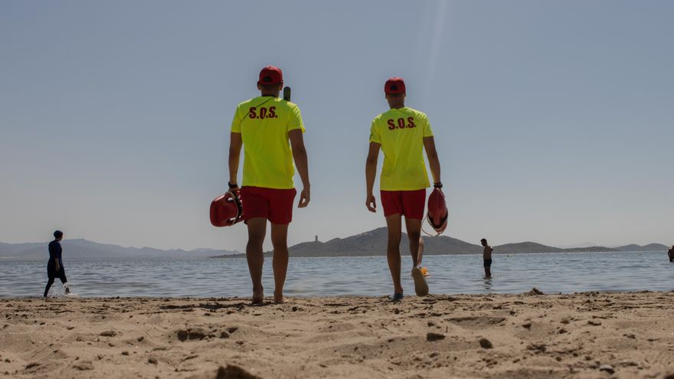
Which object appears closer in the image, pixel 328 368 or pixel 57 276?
pixel 328 368

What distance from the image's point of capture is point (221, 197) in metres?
5.88

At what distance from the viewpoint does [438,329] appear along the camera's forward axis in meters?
3.43

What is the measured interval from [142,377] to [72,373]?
0.40 meters

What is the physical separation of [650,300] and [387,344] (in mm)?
3326

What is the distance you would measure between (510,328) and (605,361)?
2.81 ft

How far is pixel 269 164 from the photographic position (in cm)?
558

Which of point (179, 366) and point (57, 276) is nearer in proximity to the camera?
point (179, 366)

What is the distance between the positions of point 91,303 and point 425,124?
4.07 meters

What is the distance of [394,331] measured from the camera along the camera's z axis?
11.2 ft

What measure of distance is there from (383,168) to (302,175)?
1.11 meters

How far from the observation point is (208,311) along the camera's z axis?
480 cm

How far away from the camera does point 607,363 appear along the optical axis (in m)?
2.63

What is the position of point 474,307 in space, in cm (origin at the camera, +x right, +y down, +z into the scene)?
(111, 95, 468)

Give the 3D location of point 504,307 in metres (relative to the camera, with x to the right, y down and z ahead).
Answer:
(1.33, 0.94, 4.61)

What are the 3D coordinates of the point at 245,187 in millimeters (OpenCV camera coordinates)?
(-883, -15, 5590)

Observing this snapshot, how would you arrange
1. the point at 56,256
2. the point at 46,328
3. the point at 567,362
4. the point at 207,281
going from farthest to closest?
1. the point at 207,281
2. the point at 56,256
3. the point at 46,328
4. the point at 567,362

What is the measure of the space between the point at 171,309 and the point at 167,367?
2402 millimetres

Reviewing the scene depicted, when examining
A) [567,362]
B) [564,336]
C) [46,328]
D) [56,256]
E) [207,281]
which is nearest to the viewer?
[567,362]

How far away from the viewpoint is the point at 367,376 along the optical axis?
2574mm

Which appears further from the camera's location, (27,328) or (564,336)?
(27,328)

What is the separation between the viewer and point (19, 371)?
289 cm

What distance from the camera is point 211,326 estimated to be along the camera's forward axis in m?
3.73
